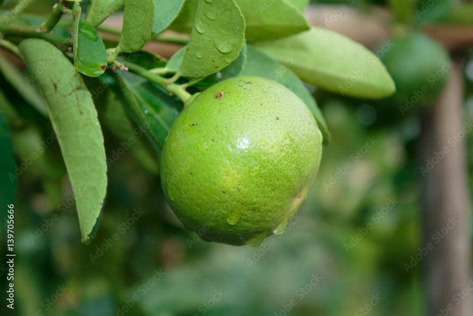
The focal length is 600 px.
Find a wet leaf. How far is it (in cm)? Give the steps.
Location: (72, 128)
Edges: (45, 41), (89, 238)
Size in pixels = √((89 − 45)² + (238 − 41)²) = 202 px
Physical size ≈ 6.1 cm
Distance = focal length × physical size ÷ size in pixels = 600 × 6.1 ÷ 202 = 18.1 cm
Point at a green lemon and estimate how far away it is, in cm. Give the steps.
Location: (240, 160)
Edges: (197, 231), (284, 87)
Size in pixels = √((284 − 197)² + (231 − 87)²) = 168 px
Physical size ≈ 5.1 cm
Distance = focal length × physical size ÷ size in pixels = 600 × 5.1 ÷ 168 = 18.2 cm
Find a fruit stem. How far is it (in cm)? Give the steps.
Location: (161, 82)
Edges: (128, 65), (190, 97)
Size in pixels = √((190 − 128)² + (97 − 65)²) = 70 px
Physical size ≈ 2.3 cm
Distance = focal length × physical size ÷ size in pixels = 600 × 2.3 ÷ 70 = 19.7 cm
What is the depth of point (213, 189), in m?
0.18
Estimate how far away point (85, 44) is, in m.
0.18
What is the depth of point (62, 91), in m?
0.18
